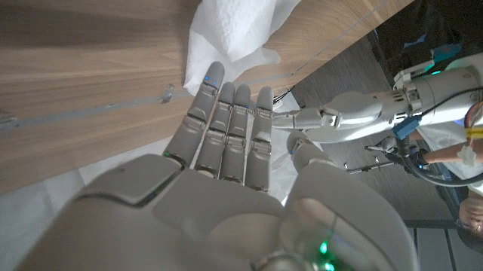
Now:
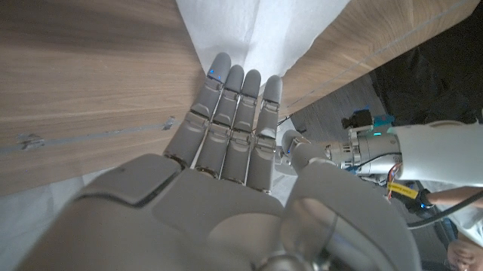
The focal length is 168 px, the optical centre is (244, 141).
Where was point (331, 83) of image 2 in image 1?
[339, 42]
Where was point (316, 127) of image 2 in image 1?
[316, 101]
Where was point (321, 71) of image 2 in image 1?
[333, 20]
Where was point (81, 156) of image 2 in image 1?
[72, 142]
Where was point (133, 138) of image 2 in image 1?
[129, 116]
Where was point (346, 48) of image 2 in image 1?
out of view
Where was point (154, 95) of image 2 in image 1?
[147, 49]
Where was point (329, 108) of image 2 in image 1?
[328, 79]
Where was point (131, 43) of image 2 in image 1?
out of view
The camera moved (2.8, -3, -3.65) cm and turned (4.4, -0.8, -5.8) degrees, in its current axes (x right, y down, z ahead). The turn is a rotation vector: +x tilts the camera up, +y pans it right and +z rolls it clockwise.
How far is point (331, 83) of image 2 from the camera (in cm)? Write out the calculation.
In image 1: (339, 42)
Lens distortion: small, but non-square pixels can throw off triangulation
Depth ≈ 55.4 cm
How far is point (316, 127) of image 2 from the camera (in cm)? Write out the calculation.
In image 1: (316, 101)
Lens distortion: small
Without the rotation = (316, 101) rotated by (-4.4, 0.8, 5.8) degrees = (321, 122)
Shift in x = 321 - 316 = 5 px, too small to triangulate
Depth ≈ 166.6 cm
